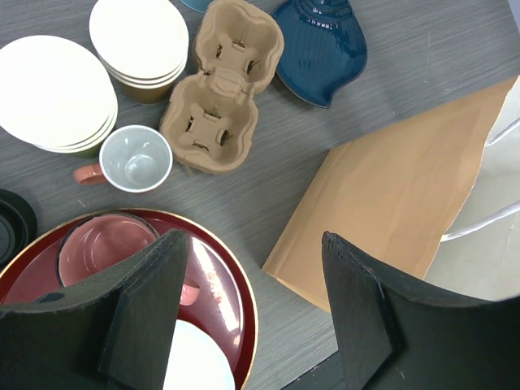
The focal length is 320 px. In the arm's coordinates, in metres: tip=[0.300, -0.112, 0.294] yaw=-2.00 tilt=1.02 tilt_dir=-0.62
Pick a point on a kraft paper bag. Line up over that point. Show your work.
Kraft paper bag: at (388, 190)
Where the gripper would land: (194, 234)
Offset right in the picture ≈ 0.149 m
Offset up in the picture ≈ 0.037 m
Picture right, in the arm's axes = (cos(yaw), sin(yaw)) = (cos(-2.00), sin(-2.00)) = (-0.416, -0.909)
Picture up, in the arm's axes = (-sin(yaw), cos(yaw)) = (0.909, -0.416)
Move = offset right · picture right + offset up · picture up = 0.149 · (-0.416, -0.909) + 0.037 · (0.909, -0.416) = (-0.028, -0.151) m
Goal = tip + move = (0.300, -0.112) + (-0.028, -0.151) = (0.272, -0.263) m
Length of the move = √((-0.028)² + (-0.151)²) = 0.154 m
Lined up to begin with (within 0.02 m)? 0.154 ≥ 0.02, so no
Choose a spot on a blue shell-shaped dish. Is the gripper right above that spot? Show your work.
Blue shell-shaped dish: at (323, 57)
Where the gripper would land: (194, 234)
Offset right in the picture ≈ 0.185 m
Offset up in the picture ≈ 0.261 m
Picture right, in the arm's axes = (cos(yaw), sin(yaw)) = (cos(-2.00), sin(-2.00)) = (-0.416, -0.909)
Picture up, in the arm's axes = (-sin(yaw), cos(yaw)) = (0.909, -0.416)
Move = offset right · picture right + offset up · picture up = 0.185 · (-0.416, -0.909) + 0.261 · (0.909, -0.416) = (0.160, -0.277) m
Goal = tip + move = (0.300, -0.112) + (0.160, -0.277) = (0.460, -0.389) m
Length of the move = √(0.160² + (-0.277)²) = 0.320 m
Lined up (within 0.02 m)? 0.320 ≥ 0.02, so no
